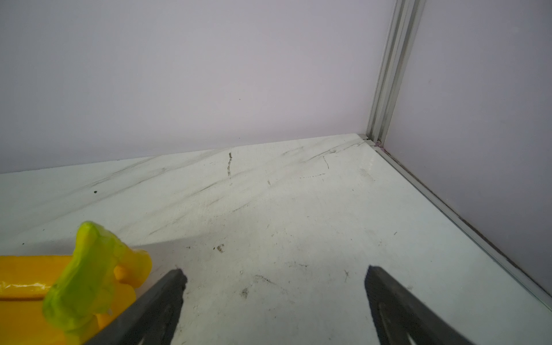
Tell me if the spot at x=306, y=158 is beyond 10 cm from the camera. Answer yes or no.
yes
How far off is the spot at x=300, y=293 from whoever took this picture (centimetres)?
18.1 cm
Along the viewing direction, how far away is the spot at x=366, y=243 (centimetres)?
21.7 cm
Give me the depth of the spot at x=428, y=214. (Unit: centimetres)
24.6 cm
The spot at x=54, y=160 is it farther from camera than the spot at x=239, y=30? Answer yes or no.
yes
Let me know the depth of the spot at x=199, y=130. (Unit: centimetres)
39.9 cm
